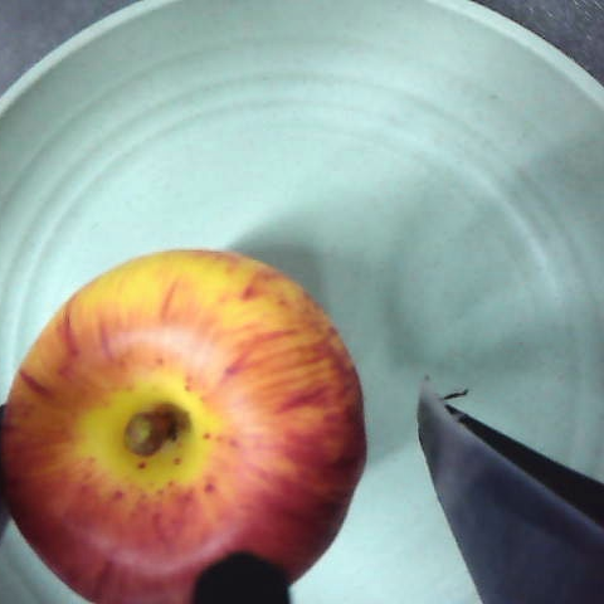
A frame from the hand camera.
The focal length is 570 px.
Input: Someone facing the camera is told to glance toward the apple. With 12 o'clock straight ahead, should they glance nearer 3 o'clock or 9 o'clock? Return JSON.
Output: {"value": "3 o'clock"}
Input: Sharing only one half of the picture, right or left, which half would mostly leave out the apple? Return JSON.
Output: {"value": "right"}
